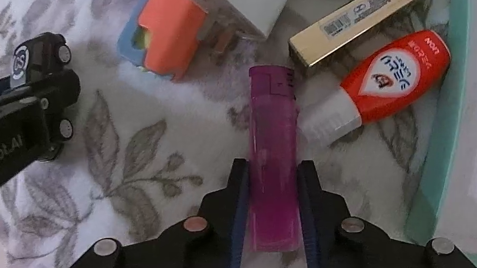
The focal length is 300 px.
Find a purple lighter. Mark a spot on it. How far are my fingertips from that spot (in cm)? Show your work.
Where the fingertips would meet: at (272, 172), depth ~ 12.9 cm
Purple lighter: at (273, 208), depth ~ 11.4 cm
Ahead = object depth - fingertip depth = 11.4 - 12.9 = -1.5 cm
Right of the fingertips ~ 0.0 cm
Down from the fingertips ~ 1.1 cm
Straight-line distance = sqrt(ahead**2 + right**2 + down**2) = sqrt((-1.5)**2 + 0.0**2 + 1.1**2) = 1.9 cm
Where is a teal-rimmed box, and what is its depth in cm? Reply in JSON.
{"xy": [429, 197], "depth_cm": 10.4}
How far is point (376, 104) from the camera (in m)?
0.117
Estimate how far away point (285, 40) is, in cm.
14.6
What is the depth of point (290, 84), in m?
0.132
